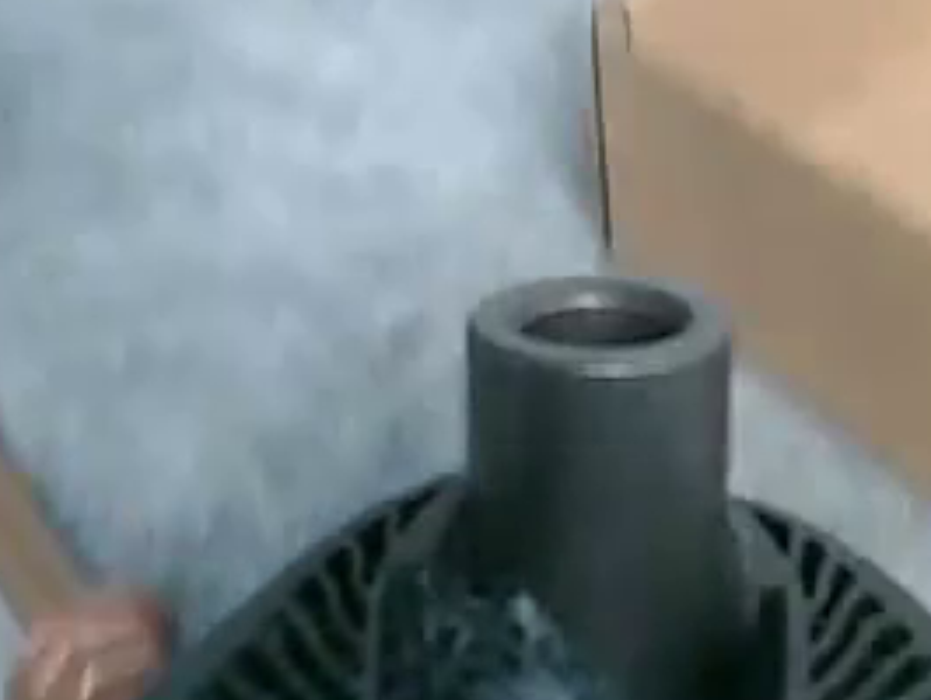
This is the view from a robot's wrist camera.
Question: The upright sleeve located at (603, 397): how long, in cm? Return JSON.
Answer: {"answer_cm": 3}

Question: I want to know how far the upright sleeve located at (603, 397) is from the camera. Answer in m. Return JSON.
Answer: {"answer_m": 0.11}

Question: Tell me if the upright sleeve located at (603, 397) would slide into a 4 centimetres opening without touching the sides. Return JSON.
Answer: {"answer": true}

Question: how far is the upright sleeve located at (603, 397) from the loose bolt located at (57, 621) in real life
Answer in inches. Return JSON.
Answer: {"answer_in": 4}

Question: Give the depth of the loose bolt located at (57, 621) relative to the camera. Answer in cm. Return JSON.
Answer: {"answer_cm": 18}

